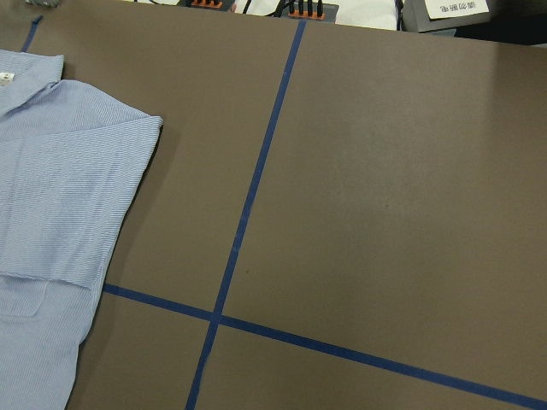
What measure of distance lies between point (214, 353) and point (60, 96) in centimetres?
40.9

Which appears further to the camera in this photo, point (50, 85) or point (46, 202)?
point (50, 85)

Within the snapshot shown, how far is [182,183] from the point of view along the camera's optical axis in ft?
1.60

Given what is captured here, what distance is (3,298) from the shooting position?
1.526ft

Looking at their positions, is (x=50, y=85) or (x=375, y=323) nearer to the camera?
(x=375, y=323)

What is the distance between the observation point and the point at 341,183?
46.0 centimetres

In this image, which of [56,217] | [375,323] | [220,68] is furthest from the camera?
[220,68]

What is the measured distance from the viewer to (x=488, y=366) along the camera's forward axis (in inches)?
15.19

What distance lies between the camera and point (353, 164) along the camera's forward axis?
46.5cm

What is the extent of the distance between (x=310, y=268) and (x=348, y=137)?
16.5cm

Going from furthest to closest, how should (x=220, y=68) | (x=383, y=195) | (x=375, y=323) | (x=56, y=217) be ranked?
(x=220, y=68) > (x=56, y=217) > (x=383, y=195) > (x=375, y=323)

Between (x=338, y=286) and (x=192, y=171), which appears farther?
(x=192, y=171)

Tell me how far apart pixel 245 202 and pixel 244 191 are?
13 millimetres

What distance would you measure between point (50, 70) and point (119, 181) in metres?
0.21

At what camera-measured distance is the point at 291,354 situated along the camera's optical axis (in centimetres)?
41.3

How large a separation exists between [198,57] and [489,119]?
0.38m

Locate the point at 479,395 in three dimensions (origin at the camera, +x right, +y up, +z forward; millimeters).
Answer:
(198, -185, 380)

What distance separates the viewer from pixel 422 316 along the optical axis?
1.336 feet

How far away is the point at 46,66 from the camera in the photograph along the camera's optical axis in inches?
21.86

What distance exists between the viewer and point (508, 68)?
1.554 ft

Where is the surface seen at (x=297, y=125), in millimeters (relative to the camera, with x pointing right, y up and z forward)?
(29, 96, 490)

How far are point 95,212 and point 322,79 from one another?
0.33 metres

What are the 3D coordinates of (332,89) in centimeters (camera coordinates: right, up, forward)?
(7.2, 14.4, 49.8)
